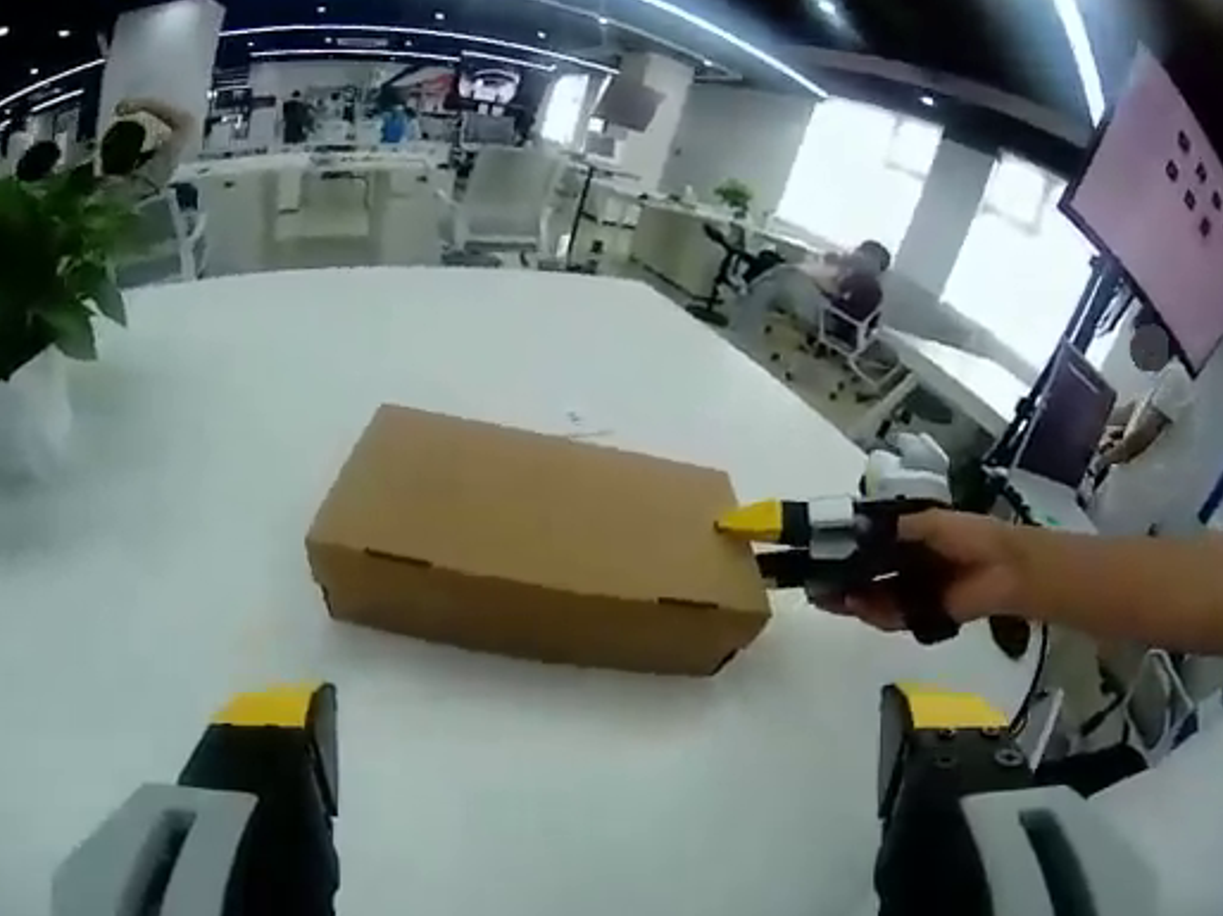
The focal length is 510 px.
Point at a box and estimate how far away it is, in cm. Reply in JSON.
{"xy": [467, 534], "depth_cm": 30.4}
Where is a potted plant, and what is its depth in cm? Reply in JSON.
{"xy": [731, 191], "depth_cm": 438.3}
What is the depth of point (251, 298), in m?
0.67
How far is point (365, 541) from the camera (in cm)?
27.7
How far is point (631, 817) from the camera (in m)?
0.27
